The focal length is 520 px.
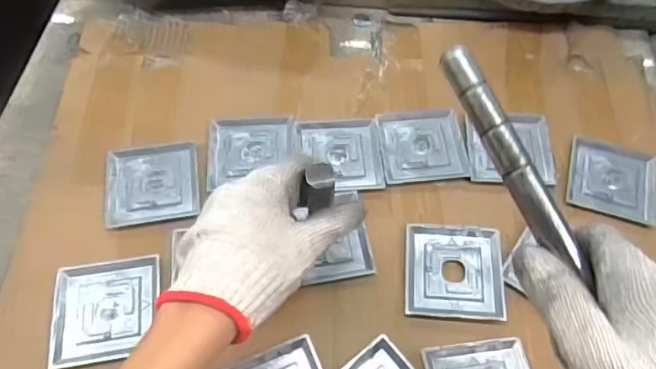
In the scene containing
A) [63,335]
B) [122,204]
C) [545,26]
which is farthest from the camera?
[545,26]

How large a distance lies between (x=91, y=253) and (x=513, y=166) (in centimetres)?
39.3

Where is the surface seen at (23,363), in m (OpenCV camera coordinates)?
(-0.254, 0.150, 0.443)

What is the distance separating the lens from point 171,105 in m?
0.586

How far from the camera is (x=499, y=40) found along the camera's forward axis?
64.8 cm

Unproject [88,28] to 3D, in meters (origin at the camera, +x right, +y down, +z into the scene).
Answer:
(-0.291, -0.191, 0.644)

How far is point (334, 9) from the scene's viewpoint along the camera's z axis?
66.6 centimetres

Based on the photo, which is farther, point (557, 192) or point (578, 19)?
point (578, 19)

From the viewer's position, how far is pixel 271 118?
57.7 centimetres

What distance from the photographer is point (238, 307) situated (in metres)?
0.341

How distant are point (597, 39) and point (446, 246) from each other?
36.5 cm

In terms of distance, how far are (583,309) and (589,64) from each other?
1.540 ft

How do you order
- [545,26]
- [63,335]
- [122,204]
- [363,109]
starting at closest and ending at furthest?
[63,335] < [122,204] < [363,109] < [545,26]

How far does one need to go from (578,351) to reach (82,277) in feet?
1.371

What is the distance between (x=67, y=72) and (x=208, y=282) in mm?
393

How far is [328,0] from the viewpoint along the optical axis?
661 mm

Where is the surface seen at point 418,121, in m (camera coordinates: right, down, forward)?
(0.101, -0.070, 0.574)

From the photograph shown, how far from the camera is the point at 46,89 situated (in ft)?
1.958

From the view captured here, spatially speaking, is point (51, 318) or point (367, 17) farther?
point (367, 17)

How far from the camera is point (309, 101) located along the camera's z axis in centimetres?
59.0

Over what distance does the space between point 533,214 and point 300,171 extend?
0.179m

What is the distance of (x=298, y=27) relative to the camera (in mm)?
654

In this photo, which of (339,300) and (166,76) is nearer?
(339,300)
